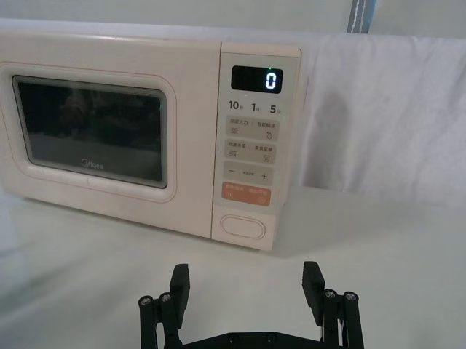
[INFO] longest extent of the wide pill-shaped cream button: 2 in
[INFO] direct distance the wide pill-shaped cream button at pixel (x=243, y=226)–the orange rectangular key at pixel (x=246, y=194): 2 in
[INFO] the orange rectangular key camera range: 13 in
